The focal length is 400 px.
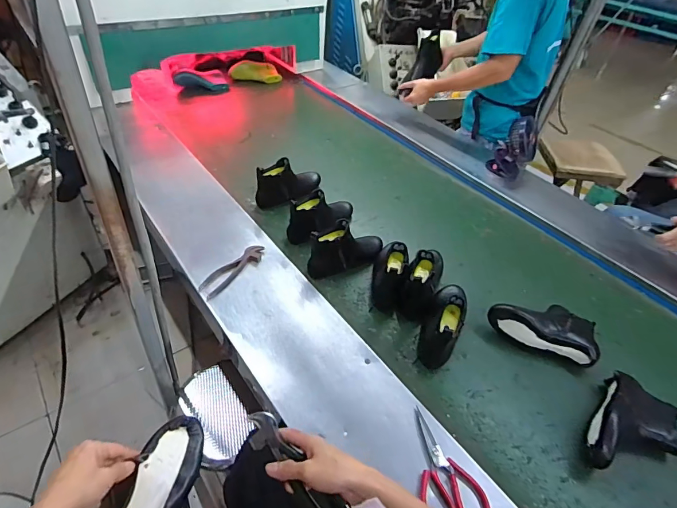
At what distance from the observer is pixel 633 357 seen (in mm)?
1078

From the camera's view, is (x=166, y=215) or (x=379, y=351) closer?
(x=379, y=351)

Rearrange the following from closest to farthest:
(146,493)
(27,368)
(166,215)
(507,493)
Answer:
(146,493), (507,493), (166,215), (27,368)

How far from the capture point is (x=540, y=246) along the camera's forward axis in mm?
1226

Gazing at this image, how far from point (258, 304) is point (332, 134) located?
0.920m

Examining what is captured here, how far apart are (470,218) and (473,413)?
649 mm

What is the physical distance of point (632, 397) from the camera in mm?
800

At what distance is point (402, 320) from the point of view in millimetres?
947

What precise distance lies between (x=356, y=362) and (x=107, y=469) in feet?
1.523

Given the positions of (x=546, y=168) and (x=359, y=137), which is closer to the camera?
(x=359, y=137)

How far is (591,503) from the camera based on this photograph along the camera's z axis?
0.691m

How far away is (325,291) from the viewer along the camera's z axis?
97.7cm

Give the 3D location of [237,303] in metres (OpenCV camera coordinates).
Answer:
(-0.227, 0.111, 0.897)

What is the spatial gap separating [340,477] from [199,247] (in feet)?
2.330

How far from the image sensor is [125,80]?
1517 millimetres

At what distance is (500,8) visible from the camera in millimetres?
1352

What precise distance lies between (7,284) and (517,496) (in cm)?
169.1

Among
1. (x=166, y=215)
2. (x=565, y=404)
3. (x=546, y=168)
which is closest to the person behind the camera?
(x=565, y=404)

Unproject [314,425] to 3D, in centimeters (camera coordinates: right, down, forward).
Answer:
(-4.2, 30.1, 71.1)

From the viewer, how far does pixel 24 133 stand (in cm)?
131.0

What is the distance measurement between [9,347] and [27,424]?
343mm

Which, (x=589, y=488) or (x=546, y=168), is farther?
(x=546, y=168)

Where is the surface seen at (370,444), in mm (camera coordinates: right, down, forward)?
(53, 327, 696)
